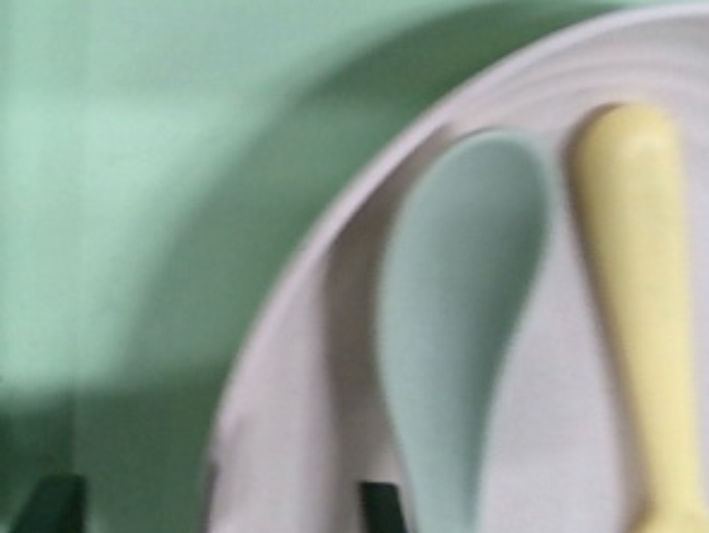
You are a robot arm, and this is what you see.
farther from camera (point x=531, y=389 vs point x=293, y=100):
point x=531, y=389
lens-to-point x=389, y=208 distance:
18.2 centimetres
d(point x=531, y=389, point x=594, y=104):
6.3 centimetres
lens-to-point x=594, y=104 distance:
19.2 centimetres
point x=464, y=109 camera distance:
17.6 centimetres
distance from camera to point x=353, y=420:
19.6 centimetres
